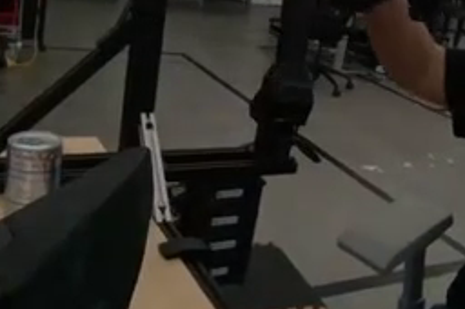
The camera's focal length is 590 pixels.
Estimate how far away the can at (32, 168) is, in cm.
56.7
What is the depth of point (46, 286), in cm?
6.6
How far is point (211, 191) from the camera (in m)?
0.906
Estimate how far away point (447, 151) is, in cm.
397.2
